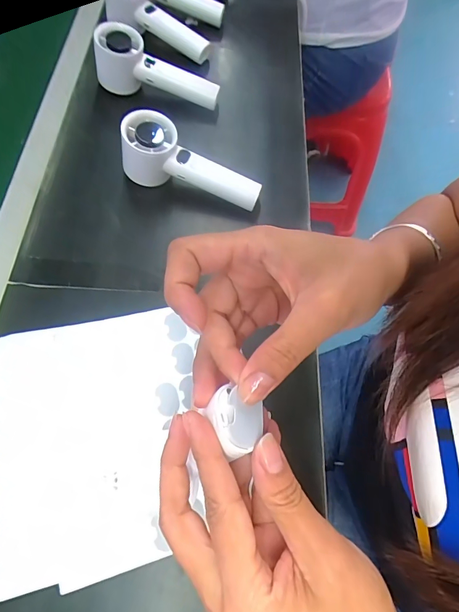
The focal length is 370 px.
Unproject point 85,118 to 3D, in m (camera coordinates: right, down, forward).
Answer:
(-0.181, -0.235, 0.461)

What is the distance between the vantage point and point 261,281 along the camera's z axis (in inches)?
7.34

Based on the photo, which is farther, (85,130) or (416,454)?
(85,130)

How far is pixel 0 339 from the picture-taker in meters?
0.33

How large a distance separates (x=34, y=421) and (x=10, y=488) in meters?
0.05

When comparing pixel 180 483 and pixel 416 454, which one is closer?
pixel 180 483

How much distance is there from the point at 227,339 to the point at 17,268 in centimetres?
28.4

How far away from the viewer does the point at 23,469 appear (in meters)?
0.30

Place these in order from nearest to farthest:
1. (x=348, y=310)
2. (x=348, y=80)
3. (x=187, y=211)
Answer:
(x=348, y=310)
(x=187, y=211)
(x=348, y=80)

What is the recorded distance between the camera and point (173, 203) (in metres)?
0.42

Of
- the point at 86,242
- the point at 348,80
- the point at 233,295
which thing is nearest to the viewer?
the point at 233,295

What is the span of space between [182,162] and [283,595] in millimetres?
379

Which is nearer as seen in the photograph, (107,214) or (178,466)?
(178,466)

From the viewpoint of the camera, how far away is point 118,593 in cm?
26.5

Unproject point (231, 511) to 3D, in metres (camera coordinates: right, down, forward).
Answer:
(0.001, 0.086, 0.154)

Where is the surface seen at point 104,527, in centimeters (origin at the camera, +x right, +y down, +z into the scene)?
(-9.8, 17.3, 28.7)

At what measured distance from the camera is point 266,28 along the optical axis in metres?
0.58

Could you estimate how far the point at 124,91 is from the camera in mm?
469

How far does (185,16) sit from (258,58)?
138 millimetres

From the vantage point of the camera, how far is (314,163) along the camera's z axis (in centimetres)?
144.4

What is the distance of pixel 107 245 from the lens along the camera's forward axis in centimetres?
39.1

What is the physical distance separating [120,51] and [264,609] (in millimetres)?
546

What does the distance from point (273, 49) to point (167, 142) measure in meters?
0.36
